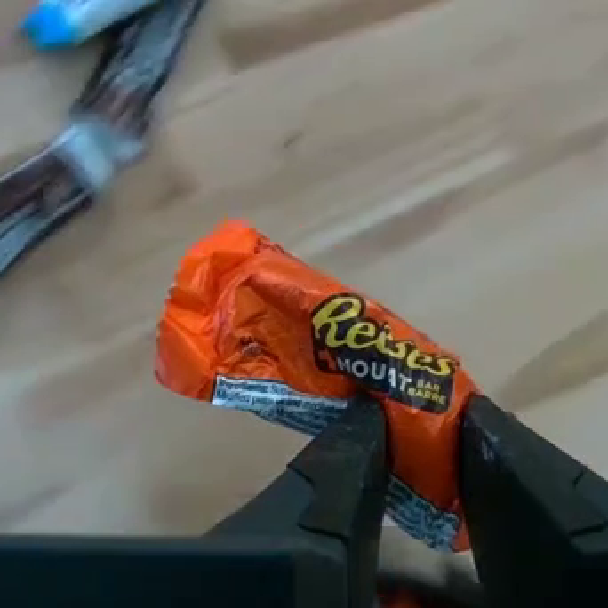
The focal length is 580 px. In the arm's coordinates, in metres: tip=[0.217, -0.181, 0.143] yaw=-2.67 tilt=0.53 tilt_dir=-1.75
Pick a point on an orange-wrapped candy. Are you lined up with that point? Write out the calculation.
Orange-wrapped candy: pixel (308, 358)
Spot straight below the gripper: (280, 389)
Gap right in the picture ≈ -0.024 m, after correcting for the viewing angle (in raw pixels, the point is right of the landing spot)
Gap up in the picture ≈ 0.013 m
Picture right, in the arm's axes = (cos(yaw), sin(yaw)) = (cos(-2.67), sin(-2.67)) = (-0.891, -0.454)
Picture up, in the arm's axes = (-sin(yaw), cos(yaw)) = (0.454, -0.891)
Move = gap right × picture right + gap up × picture up = -0.024 × (-0.891, -0.454) + 0.013 × (0.454, -0.891) = (0.027, -0.001) m
New position = tip + move = (0.217, -0.181) + (0.027, -0.001) = (0.244, -0.182) m
Length of the move = √(0.027² + (-0.001)²) = 0.027 m
Lined up (within 0.02 m)? 0.027 ≥ 0.02, so no
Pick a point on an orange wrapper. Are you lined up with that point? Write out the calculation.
Orange wrapper: pixel (406, 466)
Spot straight below the gripper: (280, 389)
Gap right in the picture ≈ -0.009 m, after correcting for the viewing angle (in raw pixels, the point is right of the landing spot)
Gap up in the picture ≈ -0.006 m
Picture right, in the arm's axes = (cos(yaw), sin(yaw)) = (cos(-2.67), sin(-2.67)) = (-0.891, -0.454)
Picture up, in the arm's axes = (-sin(yaw), cos(yaw)) = (0.454, -0.891)
Move = gap right × picture right + gap up × picture up = -0.009 × (-0.891, -0.454) + (-0.006) × (0.454, -0.891) = (0.005, 0.009) m
New position = tip + move = (0.217, -0.181) + (0.005, 0.009) = (0.222, -0.172) m
Length of the move = √(0.005² + 0.009²) = 0.010 m
Lined up (within 0.02 m)? 0.010 < 0.02, so yes
